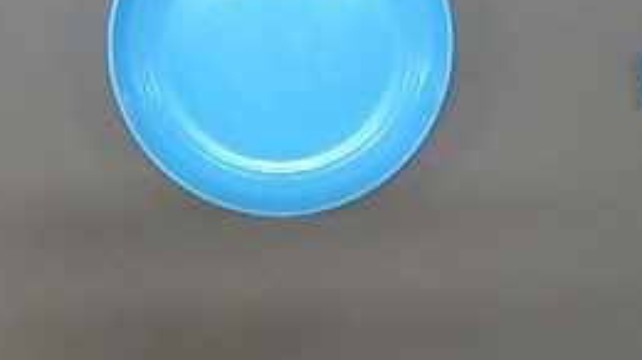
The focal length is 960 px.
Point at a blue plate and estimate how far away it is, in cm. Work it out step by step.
Location: (280, 33)
Opposite edges: (109, 44), (450, 44)
Apparent size = 450 − 109 = 341 px
Actual size ≈ 19.5 cm
Depth = focal length × actual size ÷ apparent size = 960 × 19.5 ÷ 341 = 54.9 cm
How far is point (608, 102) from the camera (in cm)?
57.2
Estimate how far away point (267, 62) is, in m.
0.569
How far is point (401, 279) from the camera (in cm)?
59.5
